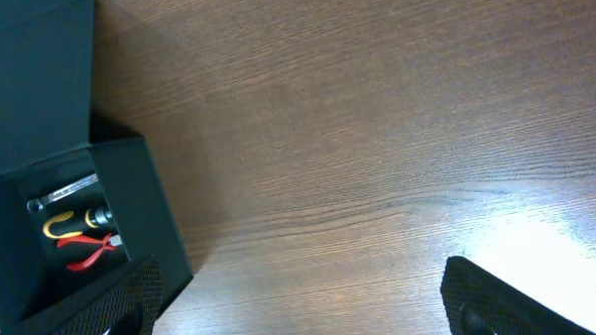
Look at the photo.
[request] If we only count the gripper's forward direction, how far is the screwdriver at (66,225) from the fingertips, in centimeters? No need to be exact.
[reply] Roughly 24 cm.
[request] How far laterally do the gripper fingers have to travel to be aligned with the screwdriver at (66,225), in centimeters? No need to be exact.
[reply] Roughly 28 cm left.
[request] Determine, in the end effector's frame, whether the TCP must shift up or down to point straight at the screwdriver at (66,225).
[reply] Move the gripper down.
